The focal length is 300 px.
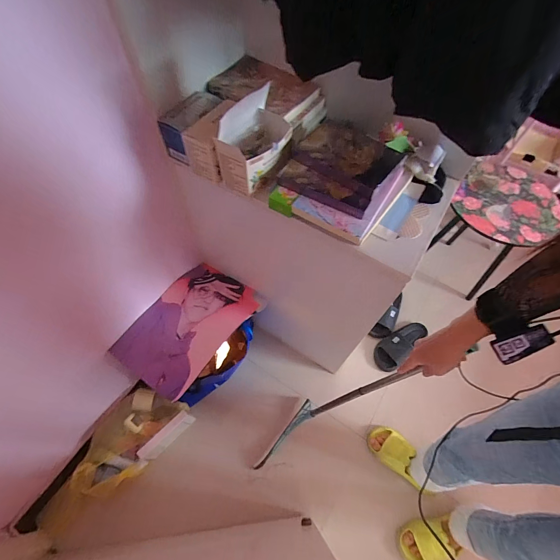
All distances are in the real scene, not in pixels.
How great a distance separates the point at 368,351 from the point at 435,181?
0.80 meters

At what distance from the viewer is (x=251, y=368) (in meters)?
1.20

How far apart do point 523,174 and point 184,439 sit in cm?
157.7

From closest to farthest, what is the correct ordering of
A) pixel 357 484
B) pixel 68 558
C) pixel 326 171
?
pixel 326 171 < pixel 68 558 < pixel 357 484

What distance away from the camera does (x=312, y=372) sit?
1235 millimetres

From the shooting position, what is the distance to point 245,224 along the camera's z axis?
0.91m

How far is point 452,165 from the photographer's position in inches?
25.32

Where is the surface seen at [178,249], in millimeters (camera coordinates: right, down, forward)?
(-315, -95, 938)

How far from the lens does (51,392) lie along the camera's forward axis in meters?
0.85

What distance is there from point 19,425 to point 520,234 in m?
1.60

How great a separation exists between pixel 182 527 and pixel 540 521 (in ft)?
3.17

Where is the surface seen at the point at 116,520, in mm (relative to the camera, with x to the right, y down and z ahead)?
(-569, 838, 1052)

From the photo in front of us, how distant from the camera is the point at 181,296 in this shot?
3.154 ft

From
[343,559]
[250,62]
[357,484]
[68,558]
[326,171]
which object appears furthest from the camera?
[357,484]

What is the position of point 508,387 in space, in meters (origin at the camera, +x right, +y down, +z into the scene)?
(0.585, 0.276, 0.772)

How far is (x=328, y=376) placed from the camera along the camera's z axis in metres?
1.22

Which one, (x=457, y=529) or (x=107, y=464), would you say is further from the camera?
(x=107, y=464)

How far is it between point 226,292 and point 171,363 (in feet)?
0.90

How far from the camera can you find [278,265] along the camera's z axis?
3.508 ft

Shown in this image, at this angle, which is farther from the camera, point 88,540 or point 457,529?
point 88,540

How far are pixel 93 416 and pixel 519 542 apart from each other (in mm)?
1155

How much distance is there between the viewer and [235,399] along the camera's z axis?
1.16m
